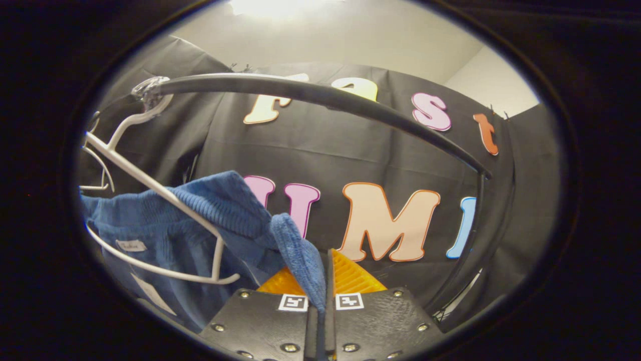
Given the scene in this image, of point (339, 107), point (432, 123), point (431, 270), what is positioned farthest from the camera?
point (432, 123)

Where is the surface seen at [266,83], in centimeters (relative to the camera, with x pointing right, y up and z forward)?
(-3.8, 8.1, 8.7)

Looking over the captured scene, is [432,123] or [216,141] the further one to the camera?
[216,141]

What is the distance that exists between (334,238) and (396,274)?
0.975 ft

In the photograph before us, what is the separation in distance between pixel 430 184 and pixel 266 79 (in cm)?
57.9

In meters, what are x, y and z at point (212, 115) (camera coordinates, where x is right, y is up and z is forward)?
(-0.587, 0.423, 0.634)

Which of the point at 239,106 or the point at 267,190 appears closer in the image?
the point at 267,190

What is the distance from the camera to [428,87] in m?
0.540

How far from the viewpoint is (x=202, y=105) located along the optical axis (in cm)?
56.4

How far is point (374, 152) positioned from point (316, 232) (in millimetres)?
365

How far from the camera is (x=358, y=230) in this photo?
0.486m

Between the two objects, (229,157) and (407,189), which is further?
(229,157)

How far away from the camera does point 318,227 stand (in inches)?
20.03

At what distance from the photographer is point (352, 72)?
24.08 inches

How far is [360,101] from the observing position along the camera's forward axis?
10.5cm

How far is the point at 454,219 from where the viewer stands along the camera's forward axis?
445mm

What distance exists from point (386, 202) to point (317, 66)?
2.793 ft

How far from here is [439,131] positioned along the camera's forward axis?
497 mm

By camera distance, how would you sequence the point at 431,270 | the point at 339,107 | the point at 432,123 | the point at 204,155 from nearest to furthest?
the point at 339,107, the point at 431,270, the point at 432,123, the point at 204,155

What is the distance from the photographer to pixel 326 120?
22.47 inches

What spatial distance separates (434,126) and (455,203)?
0.365 meters

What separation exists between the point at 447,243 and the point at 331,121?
2.360ft

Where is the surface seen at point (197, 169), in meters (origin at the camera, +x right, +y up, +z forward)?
(-0.608, 0.082, 0.607)
